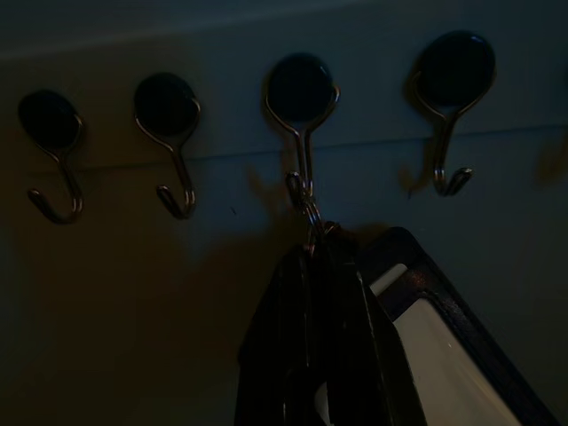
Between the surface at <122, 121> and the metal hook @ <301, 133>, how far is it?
About 5.5 centimeters
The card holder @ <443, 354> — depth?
About 10.1 centimeters
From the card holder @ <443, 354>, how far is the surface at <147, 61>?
About 11.9 centimeters
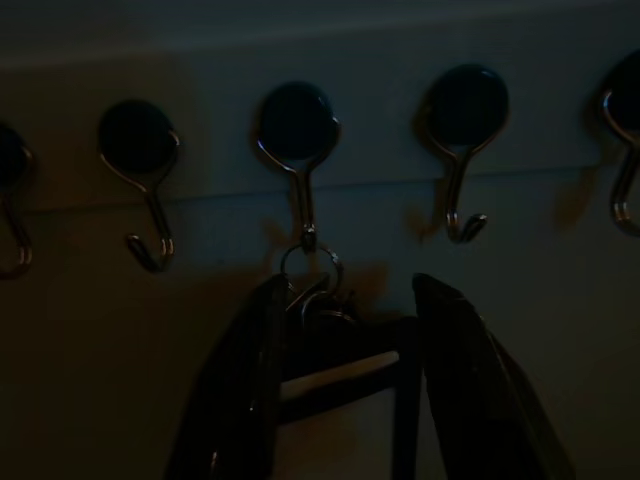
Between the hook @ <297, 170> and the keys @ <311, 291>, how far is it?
About 3.9 centimeters
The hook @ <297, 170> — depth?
About 11.0 centimeters
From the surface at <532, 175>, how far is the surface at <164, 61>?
About 10.5 centimeters
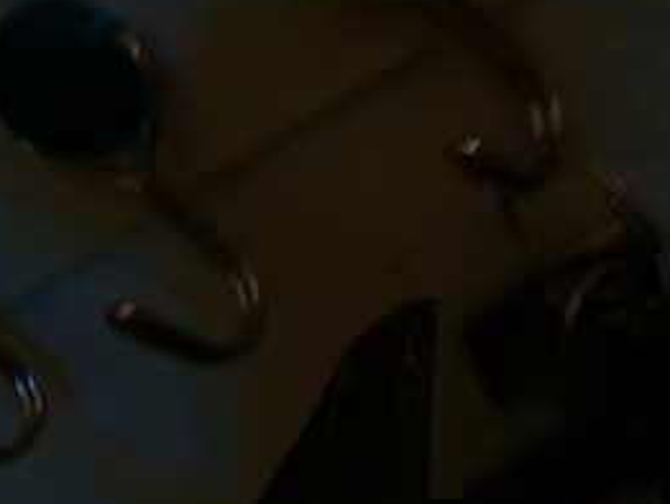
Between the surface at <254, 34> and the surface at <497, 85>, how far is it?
About 2.6 centimeters
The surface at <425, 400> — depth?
About 9.1 centimeters
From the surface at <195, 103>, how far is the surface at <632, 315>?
About 5.4 centimeters
